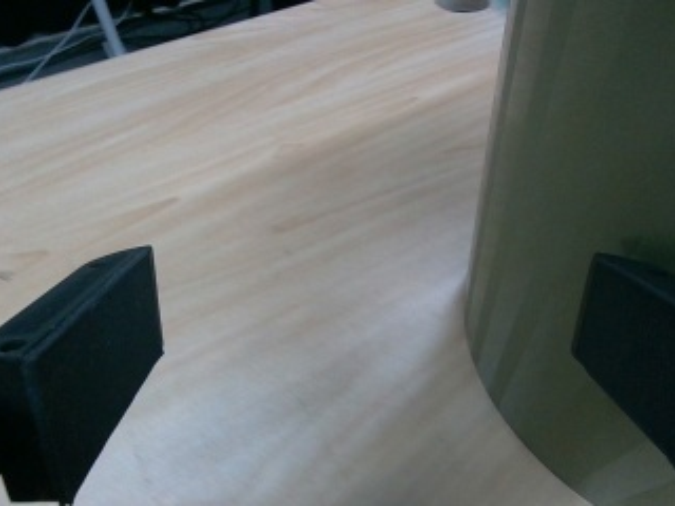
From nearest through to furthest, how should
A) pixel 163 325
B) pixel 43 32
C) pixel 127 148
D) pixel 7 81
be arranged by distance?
pixel 163 325 < pixel 127 148 < pixel 7 81 < pixel 43 32

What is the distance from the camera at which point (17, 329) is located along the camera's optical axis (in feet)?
0.203

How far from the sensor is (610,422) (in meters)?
0.120

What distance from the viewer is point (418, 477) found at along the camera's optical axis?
161 millimetres

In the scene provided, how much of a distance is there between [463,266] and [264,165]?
0.130 m

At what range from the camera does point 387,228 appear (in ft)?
0.781

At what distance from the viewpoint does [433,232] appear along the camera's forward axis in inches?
9.29

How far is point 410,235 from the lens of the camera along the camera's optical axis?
0.235m

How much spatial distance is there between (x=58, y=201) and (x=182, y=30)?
1.723m

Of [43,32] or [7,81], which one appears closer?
[7,81]

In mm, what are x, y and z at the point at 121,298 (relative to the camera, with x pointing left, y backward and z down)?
(38, -79, 8)

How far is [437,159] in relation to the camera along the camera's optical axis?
27.4cm

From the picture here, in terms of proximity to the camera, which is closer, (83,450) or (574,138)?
(83,450)

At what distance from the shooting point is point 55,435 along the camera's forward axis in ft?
0.200

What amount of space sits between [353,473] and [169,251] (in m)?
0.139

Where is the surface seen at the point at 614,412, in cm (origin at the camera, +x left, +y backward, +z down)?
(-7.0, -11.7, 4.0)

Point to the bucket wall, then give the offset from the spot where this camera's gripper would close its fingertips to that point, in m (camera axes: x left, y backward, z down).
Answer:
[638, 135], offset (-0.047, 0.030, -0.028)
